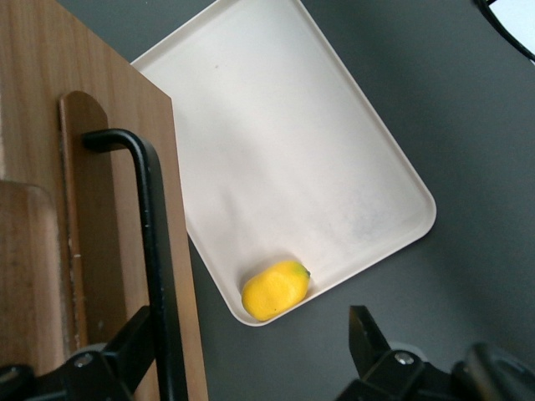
When you look at this photo, can you tell me which of the two, the handle or the lemon, is positioned farther away from the camera that took it?
Answer:
lemon
Can I get the width of the lemon in inches?
Answer:
2
how long is the lemon
(Unit: inches)
Answer:
3
